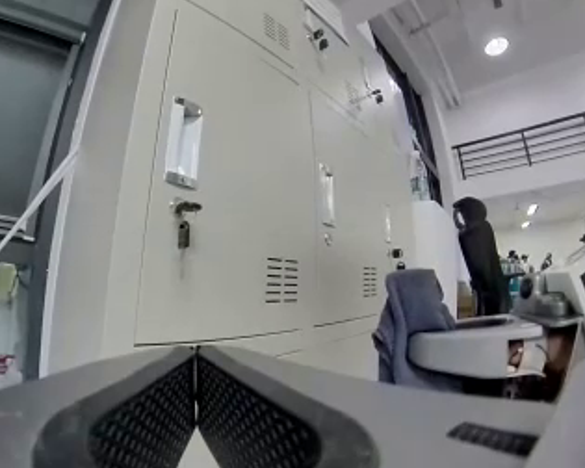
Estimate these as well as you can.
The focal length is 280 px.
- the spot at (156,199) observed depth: 25.2 cm
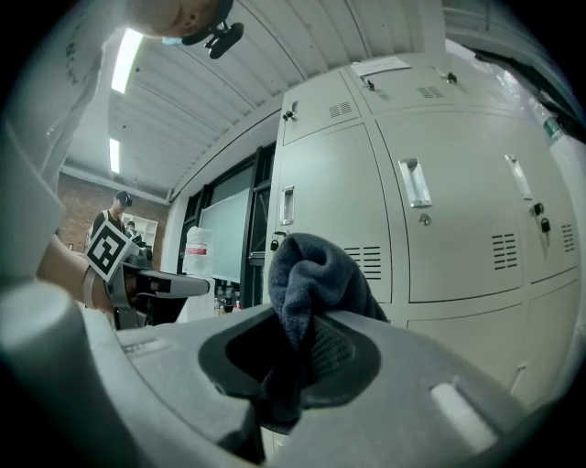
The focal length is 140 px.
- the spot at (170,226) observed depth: 289.0 cm
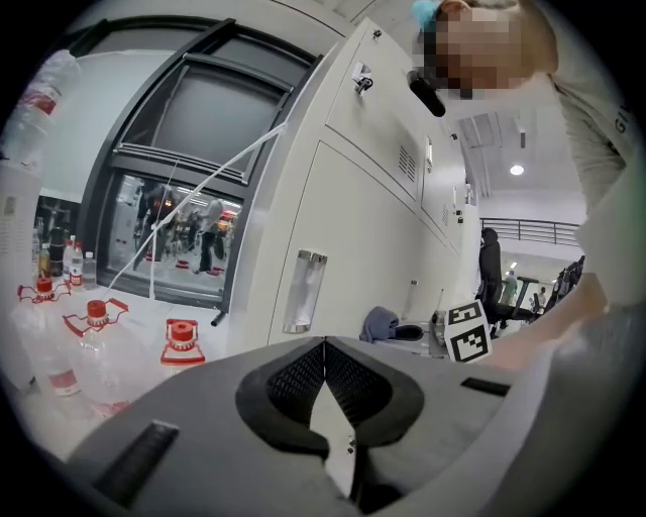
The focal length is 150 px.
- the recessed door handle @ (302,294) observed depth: 18.3 cm
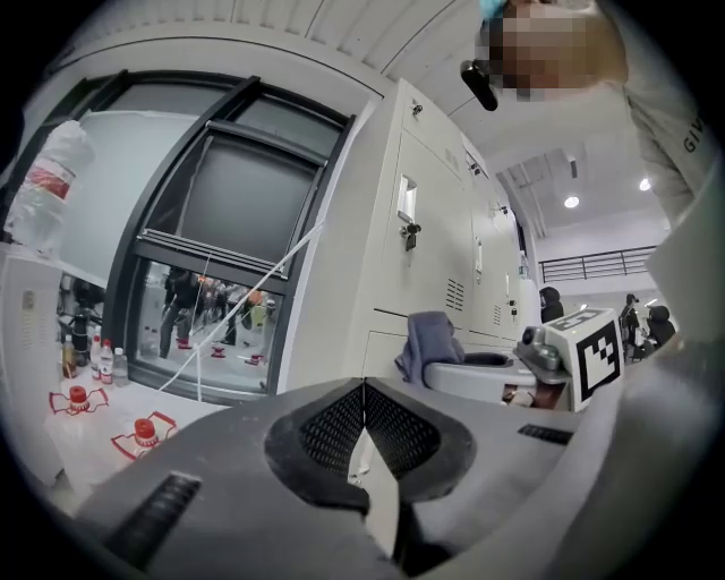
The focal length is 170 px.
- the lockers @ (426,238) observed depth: 31.3 cm
